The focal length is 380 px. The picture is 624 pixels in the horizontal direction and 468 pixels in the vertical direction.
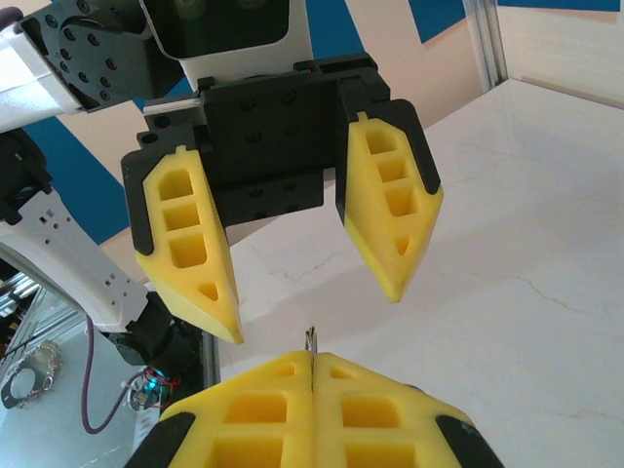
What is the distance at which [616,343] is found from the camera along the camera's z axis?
35.3 cm

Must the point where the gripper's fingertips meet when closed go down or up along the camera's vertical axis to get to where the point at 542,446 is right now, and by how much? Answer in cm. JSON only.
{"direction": "down", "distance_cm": 14.8}

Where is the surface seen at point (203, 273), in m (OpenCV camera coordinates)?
(-0.033, 0.012, 0.117)

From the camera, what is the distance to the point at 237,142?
160 millimetres

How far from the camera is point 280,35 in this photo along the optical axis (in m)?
0.139

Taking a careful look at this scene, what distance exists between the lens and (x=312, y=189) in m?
0.185

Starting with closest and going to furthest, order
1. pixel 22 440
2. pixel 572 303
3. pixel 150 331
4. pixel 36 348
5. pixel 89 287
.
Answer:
pixel 572 303, pixel 89 287, pixel 150 331, pixel 22 440, pixel 36 348

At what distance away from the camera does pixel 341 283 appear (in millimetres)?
575

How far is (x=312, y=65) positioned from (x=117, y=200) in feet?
2.322

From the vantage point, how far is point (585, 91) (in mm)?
624

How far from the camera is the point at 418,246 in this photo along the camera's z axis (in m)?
0.126

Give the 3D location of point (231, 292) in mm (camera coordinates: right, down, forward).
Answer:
(-25, 19, 121)

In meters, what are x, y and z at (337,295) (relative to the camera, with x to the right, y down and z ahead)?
(0.041, 0.090, 0.560)

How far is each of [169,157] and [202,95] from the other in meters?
0.032

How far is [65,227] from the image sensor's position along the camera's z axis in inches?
16.77

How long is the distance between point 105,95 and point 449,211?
48.5 cm

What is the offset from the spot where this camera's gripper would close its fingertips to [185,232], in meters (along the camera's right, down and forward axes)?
(-0.041, -0.034, 0.029)

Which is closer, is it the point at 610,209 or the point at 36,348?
the point at 610,209

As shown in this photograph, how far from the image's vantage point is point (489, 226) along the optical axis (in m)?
0.519

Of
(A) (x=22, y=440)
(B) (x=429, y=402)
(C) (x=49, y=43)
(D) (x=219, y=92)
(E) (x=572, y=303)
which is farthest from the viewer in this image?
(A) (x=22, y=440)

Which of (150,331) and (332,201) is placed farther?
(332,201)

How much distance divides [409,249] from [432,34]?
76.2 cm

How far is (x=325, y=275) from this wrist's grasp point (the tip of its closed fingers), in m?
0.511

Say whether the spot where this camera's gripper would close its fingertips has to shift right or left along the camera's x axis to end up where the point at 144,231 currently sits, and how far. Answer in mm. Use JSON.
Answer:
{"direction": "left", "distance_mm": 54}

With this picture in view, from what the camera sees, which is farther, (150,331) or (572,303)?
(150,331)

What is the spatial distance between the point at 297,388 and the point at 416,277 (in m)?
0.470

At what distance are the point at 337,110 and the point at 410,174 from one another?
0.043 m
